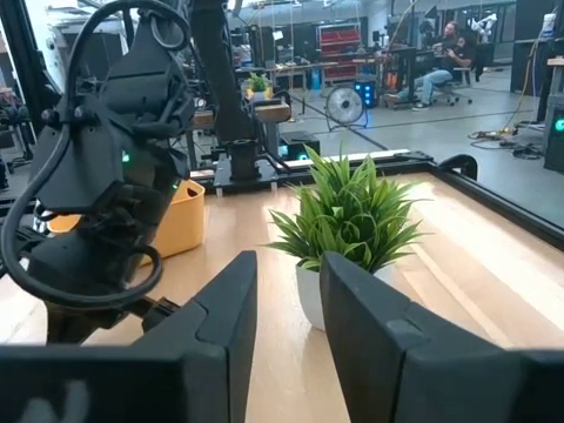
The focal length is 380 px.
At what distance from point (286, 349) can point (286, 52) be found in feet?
11.791

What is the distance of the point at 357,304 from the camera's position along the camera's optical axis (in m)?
0.080

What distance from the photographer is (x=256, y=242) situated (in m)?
0.523

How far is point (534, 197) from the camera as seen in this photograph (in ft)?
7.019

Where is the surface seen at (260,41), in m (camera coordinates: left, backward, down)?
(0.201, -3.461, -1.541)

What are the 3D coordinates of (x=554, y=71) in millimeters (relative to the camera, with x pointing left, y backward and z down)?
(-1659, -2442, -859)

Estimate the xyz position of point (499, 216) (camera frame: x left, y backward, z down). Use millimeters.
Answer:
(-294, -536, 7)

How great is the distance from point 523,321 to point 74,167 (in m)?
0.377

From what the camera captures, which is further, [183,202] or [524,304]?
[183,202]

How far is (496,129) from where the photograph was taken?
10.662 ft

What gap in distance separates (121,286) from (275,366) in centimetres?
13.9

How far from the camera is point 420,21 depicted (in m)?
3.766

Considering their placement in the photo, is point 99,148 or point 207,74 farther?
point 207,74

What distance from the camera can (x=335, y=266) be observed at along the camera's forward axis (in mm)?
96

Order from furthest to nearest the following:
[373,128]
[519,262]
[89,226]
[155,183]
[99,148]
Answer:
[373,128]
[519,262]
[155,183]
[89,226]
[99,148]

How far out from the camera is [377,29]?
145.39 inches

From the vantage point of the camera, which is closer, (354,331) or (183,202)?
(354,331)

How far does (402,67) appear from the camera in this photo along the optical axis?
3.865 meters

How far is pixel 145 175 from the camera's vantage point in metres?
0.268

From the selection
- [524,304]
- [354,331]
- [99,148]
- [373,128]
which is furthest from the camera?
[373,128]

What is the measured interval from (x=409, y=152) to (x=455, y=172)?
113 millimetres

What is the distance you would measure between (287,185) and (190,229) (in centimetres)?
28.2

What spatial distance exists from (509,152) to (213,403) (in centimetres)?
338.5
